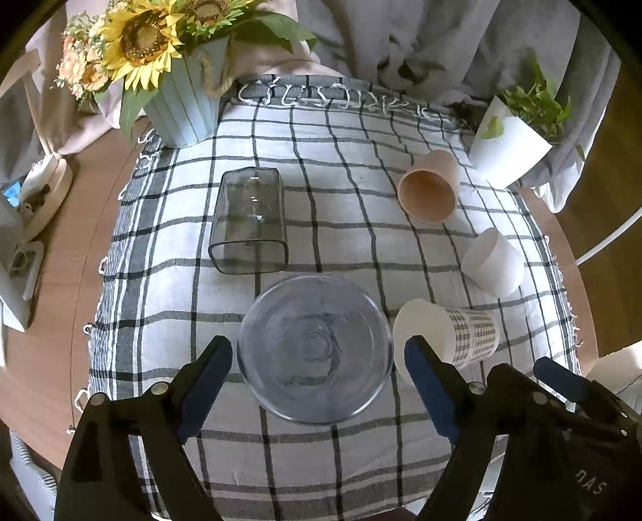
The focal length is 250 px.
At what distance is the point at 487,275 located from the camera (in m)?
0.22

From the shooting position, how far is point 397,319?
0.21m

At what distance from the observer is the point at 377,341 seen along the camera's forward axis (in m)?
0.10

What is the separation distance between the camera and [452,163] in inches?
10.51

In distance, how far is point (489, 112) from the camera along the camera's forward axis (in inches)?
11.15

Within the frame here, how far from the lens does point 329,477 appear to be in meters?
0.16

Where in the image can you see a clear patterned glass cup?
(315, 348)

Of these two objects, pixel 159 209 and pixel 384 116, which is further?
pixel 384 116

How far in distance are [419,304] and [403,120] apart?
0.39m

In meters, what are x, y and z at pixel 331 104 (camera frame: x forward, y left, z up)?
(0.377, -0.024, 0.306)

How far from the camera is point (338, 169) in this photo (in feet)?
1.00

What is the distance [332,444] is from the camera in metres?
0.17

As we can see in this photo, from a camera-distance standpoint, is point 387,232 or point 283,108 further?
point 283,108

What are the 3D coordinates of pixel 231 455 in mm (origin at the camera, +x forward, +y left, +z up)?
(156, 73, -155)

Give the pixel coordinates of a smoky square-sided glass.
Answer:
[249,223]

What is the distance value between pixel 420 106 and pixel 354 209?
33.7 cm

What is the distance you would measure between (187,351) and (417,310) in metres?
0.20

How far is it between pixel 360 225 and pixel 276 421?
216 millimetres

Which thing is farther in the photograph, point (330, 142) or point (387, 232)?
point (330, 142)
